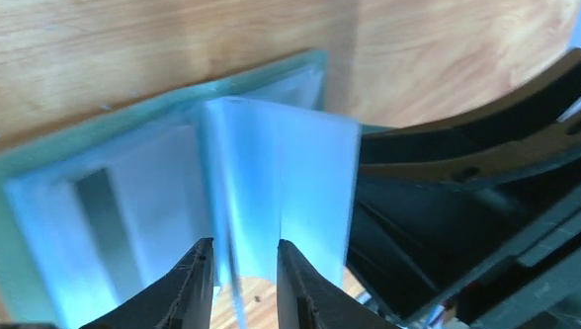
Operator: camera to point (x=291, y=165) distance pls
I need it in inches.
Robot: About 6.7 in from the camera.
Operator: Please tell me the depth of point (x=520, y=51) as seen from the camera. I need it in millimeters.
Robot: Roughly 415 mm.
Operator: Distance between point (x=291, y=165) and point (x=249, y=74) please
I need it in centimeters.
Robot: About 4.3 cm, straight-line.
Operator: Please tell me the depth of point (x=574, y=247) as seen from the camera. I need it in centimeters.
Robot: Roughly 13.9 cm from the viewpoint.
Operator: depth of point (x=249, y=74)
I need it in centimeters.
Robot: Maybe 18.1 cm.
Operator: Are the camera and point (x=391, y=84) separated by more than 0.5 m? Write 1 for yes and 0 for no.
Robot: 0
